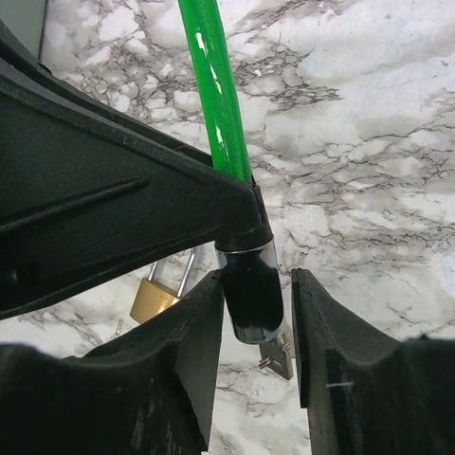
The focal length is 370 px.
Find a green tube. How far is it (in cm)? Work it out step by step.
Pixel: (202, 21)
Edge pixels: (200, 94), (234, 86)
Span in pixels = √((234 - 200)² + (94 - 86)²) = 35 px
Physical span ≈ 1.1 cm
Depth = focal length · physical span / span in pixels = 370 · 1.1 / 35 = 11.6 cm
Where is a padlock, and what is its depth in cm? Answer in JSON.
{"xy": [155, 298], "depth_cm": 38.8}
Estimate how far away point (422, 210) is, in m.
0.316
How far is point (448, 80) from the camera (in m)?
0.313
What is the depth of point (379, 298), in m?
0.325
